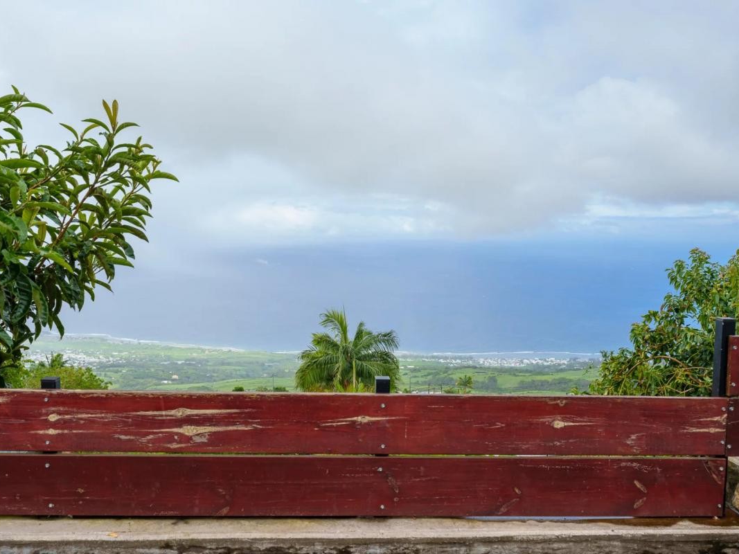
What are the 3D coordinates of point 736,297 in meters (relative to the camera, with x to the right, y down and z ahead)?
(3.39, 0.19, 5.92)

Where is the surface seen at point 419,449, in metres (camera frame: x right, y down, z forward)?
(0.19, 0.65, 2.42)

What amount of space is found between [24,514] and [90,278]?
1.26 m

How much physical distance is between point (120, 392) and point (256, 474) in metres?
0.60

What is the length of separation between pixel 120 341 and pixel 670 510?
33.7 m

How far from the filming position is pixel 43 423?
2370mm

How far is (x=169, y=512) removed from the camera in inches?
94.9

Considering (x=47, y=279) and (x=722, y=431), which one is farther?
(x=47, y=279)

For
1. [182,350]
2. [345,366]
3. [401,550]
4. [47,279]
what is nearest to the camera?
[401,550]

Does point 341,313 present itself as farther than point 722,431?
Yes

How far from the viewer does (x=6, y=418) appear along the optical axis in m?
2.36

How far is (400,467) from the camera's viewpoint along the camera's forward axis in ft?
7.99

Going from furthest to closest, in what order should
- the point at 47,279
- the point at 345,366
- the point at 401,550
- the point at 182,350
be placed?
the point at 182,350 → the point at 345,366 → the point at 47,279 → the point at 401,550

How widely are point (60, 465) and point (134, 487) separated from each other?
29cm

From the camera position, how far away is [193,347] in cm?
5159

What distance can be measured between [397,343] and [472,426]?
1219 centimetres

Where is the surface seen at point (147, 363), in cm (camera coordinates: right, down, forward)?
(-956, 372, 2728)

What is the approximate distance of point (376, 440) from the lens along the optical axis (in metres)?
2.42

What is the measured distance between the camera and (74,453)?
2.43 meters

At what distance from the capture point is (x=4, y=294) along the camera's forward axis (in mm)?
2668

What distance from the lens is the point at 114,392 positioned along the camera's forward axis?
7.79 feet

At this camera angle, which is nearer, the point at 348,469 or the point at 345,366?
the point at 348,469

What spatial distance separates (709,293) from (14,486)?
652cm
